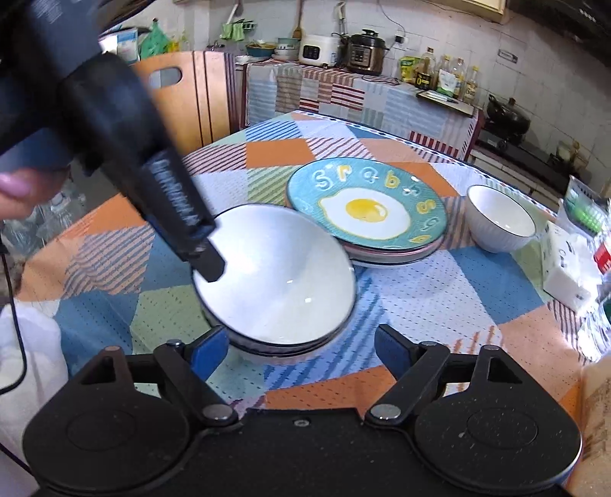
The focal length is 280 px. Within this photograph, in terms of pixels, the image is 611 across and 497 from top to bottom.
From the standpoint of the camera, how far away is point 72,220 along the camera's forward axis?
3.265 feet

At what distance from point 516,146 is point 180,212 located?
148.0 cm

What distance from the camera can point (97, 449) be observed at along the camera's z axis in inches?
1.46

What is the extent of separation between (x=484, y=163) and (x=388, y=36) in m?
0.945

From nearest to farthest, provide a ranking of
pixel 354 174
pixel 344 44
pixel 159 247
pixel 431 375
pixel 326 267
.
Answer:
pixel 431 375 → pixel 326 267 → pixel 159 247 → pixel 354 174 → pixel 344 44

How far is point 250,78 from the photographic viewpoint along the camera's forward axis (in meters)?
1.451

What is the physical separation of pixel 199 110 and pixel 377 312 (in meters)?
0.686

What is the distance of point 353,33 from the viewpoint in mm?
1307

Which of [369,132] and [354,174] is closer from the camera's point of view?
[354,174]

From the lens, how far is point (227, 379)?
21.4 centimetres

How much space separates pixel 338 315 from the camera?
0.602 ft

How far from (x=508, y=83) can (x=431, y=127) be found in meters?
0.653

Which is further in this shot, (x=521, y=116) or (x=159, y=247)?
(x=521, y=116)

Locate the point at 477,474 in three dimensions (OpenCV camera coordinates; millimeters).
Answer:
(32, 38, 34)

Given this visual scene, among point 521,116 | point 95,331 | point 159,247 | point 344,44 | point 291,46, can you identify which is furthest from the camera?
point 291,46

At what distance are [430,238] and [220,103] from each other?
67.6 centimetres

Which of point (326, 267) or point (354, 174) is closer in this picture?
point (326, 267)

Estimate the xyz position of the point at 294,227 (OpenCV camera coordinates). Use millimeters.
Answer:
(-4, -29, 216)

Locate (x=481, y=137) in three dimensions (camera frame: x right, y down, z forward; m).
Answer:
(0.852, -0.602, 1.047)

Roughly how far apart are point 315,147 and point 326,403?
470 mm

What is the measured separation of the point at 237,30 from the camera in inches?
60.54

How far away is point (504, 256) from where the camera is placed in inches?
13.38

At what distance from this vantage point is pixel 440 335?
0.809ft
